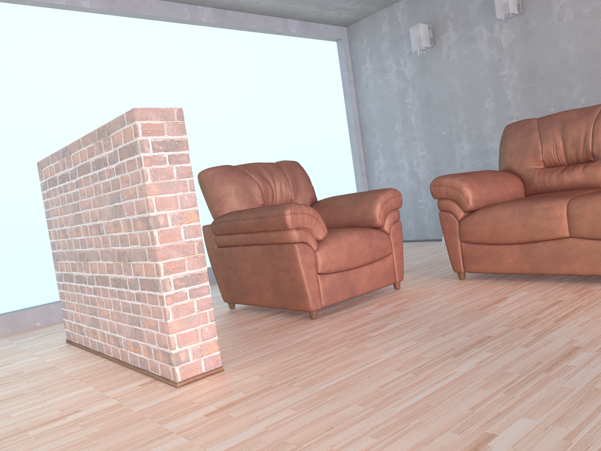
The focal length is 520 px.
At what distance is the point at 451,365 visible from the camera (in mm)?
1790

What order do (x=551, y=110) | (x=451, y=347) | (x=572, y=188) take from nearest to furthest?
(x=451, y=347) → (x=572, y=188) → (x=551, y=110)

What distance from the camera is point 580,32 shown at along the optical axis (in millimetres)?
4071

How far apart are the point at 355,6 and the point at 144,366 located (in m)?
4.33

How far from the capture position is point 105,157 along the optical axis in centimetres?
218

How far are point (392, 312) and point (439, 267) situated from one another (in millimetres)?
1261

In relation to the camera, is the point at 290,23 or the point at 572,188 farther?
the point at 290,23

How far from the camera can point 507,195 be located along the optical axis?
3307 millimetres

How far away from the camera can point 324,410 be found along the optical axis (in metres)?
1.57

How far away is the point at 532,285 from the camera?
280 cm

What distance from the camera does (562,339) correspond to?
74.6 inches

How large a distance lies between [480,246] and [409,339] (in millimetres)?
1139

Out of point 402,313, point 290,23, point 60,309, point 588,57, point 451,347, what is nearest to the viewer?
point 451,347

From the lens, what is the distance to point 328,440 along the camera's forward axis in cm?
138

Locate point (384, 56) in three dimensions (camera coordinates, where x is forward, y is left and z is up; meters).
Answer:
(5.54, -0.89, 1.80)

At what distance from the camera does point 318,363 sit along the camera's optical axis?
2009 millimetres

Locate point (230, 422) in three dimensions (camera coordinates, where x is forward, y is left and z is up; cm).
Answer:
(158, 21, -60)

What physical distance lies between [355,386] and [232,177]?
6.07 feet

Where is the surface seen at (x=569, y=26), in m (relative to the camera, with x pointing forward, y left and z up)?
(4.13, -2.13, 1.58)

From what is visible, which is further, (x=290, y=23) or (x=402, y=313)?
(x=290, y=23)

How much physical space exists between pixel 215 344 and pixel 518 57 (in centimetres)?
378

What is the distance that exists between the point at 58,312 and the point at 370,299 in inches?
90.6
